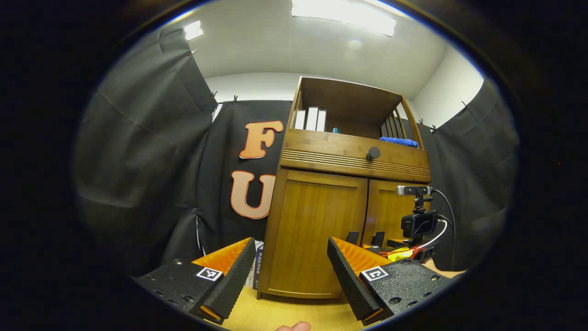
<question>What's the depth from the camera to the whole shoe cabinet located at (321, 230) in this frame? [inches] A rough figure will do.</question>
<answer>15 inches or so.</answer>
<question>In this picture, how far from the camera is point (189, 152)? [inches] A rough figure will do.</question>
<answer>I'd estimate 30 inches.</answer>
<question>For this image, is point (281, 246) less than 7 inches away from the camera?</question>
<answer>No.</answer>
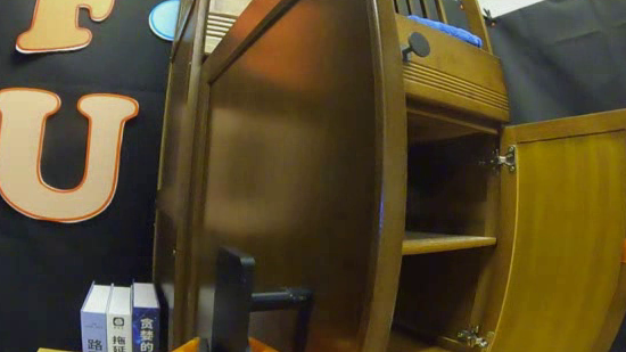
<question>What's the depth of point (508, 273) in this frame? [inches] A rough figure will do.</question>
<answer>23 inches or so.</answer>
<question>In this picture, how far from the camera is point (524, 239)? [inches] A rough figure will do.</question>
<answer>I'd estimate 22 inches.</answer>
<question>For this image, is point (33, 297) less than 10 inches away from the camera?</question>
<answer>No.</answer>
